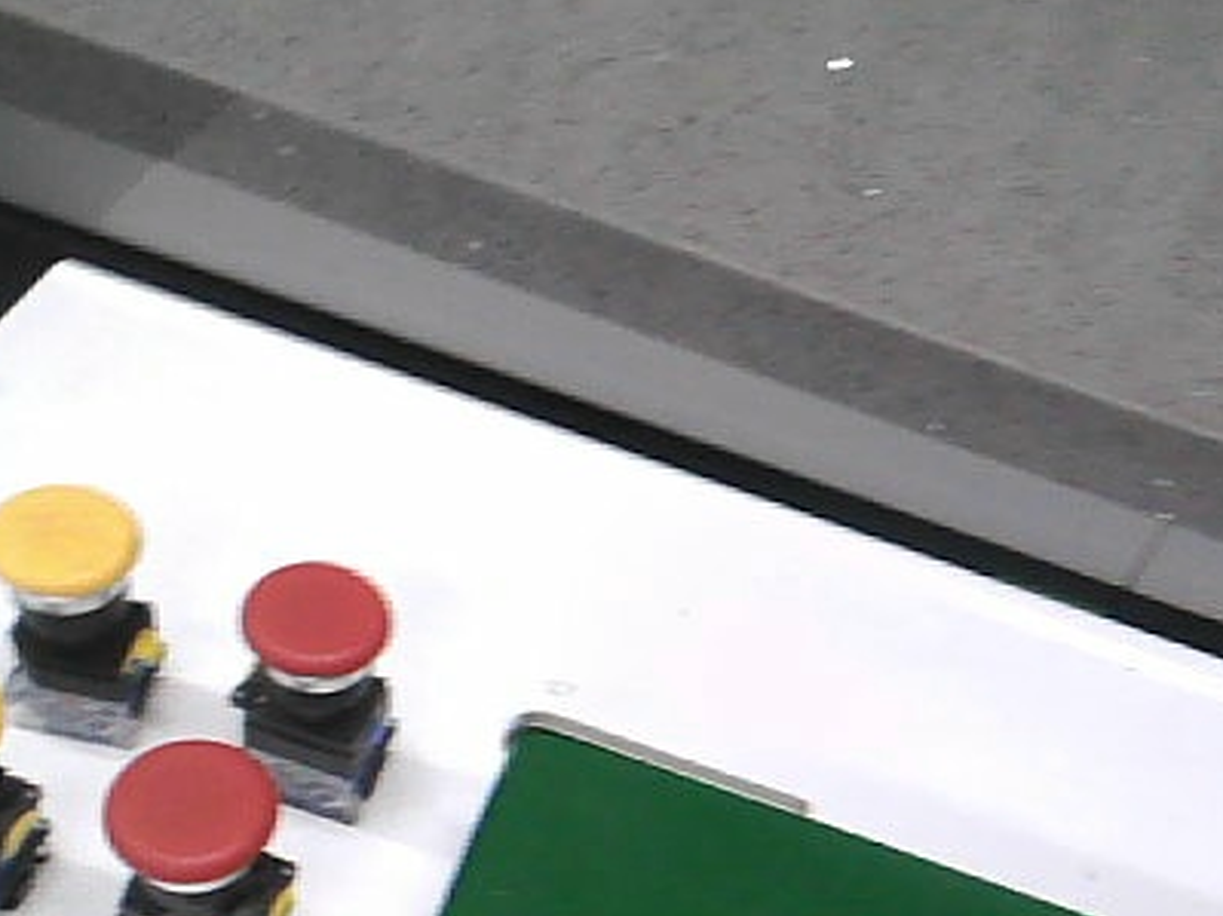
Hey, how wide's the red button near (311,617)? Give it in m. Leave out the unit.
0.036

